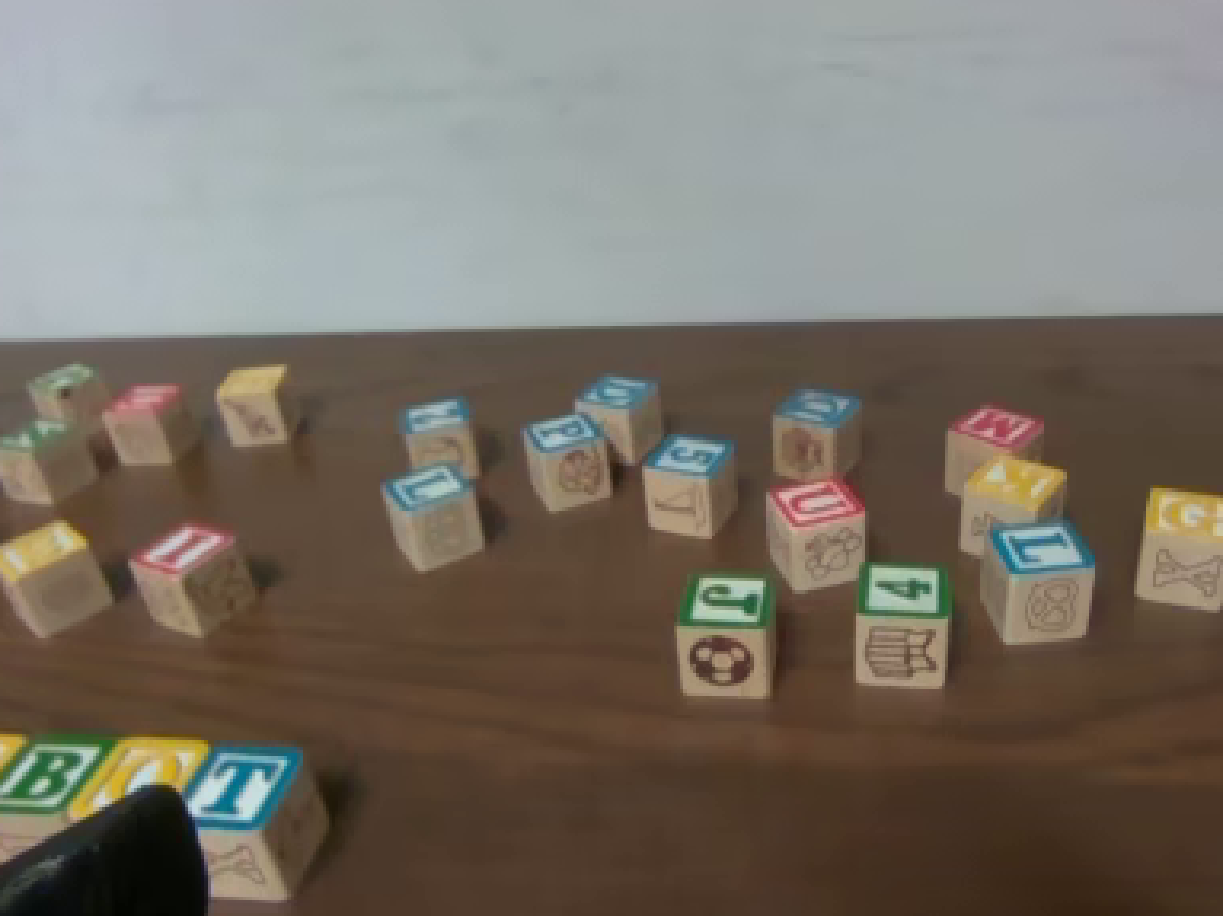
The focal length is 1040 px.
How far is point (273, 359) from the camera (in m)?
0.635
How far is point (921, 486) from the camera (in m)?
0.454
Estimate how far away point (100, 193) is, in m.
0.630
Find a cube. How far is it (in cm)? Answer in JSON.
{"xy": [729, 598], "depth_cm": 34.8}
